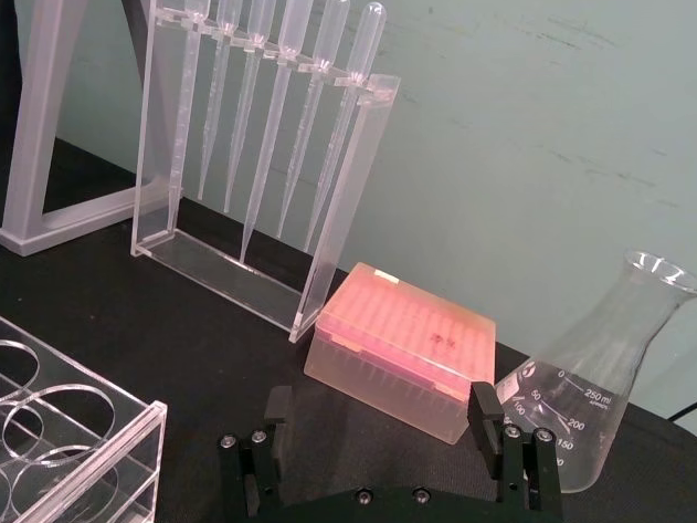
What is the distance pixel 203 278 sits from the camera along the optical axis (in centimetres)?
35.4

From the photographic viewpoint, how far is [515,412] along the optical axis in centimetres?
28.5

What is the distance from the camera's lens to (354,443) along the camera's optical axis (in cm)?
27.0

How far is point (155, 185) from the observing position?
339 millimetres

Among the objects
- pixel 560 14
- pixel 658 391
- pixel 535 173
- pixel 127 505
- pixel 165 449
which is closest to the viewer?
pixel 127 505

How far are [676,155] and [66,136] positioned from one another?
101.8cm

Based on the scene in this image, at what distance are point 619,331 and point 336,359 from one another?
0.174 meters

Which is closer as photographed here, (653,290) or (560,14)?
(653,290)

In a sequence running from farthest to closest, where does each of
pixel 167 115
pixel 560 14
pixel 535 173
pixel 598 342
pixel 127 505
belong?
1. pixel 535 173
2. pixel 560 14
3. pixel 167 115
4. pixel 598 342
5. pixel 127 505

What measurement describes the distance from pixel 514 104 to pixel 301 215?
1.233 ft

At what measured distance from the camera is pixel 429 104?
623 mm

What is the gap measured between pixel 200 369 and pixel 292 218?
508 mm

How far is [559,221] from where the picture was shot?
642 mm

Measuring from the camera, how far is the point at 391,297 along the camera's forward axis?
0.325m

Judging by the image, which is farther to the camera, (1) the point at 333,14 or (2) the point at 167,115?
(2) the point at 167,115

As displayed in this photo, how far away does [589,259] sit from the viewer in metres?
0.655

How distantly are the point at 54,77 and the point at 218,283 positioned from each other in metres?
0.176

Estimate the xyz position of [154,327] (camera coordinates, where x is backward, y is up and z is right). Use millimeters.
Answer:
(-297, -46, -134)

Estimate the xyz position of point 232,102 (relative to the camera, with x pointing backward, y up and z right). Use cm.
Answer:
(-71.5, 26.2, -19.1)

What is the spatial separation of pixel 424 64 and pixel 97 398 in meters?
0.561

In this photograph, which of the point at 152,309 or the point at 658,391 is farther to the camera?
the point at 658,391

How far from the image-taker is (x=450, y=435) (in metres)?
0.289

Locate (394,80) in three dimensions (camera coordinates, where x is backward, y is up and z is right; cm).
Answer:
(-27.0, 11.3, 2.9)
